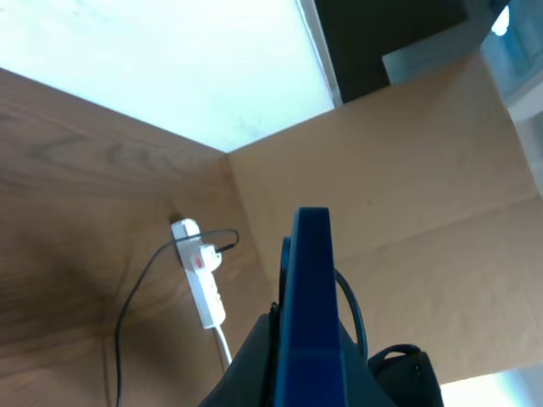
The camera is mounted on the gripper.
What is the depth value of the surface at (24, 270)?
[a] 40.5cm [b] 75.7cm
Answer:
[a]
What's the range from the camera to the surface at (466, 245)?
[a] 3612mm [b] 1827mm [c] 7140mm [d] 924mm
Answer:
[d]
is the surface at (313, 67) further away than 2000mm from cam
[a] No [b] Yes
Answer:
[a]
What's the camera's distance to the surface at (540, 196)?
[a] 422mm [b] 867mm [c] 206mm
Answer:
[b]
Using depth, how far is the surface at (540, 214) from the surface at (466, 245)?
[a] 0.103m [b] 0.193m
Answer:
[b]
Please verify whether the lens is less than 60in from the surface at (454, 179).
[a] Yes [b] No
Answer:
[a]
